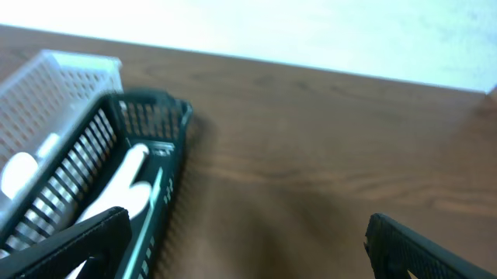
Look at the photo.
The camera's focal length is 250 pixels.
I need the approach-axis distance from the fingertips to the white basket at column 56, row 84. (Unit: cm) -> 32 cm.
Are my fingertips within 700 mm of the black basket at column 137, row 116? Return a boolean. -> True
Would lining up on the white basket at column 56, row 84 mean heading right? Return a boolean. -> False
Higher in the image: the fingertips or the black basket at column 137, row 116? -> The black basket at column 137, row 116.
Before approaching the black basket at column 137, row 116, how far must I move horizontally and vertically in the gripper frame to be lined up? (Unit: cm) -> 16 cm left, 5 cm down.
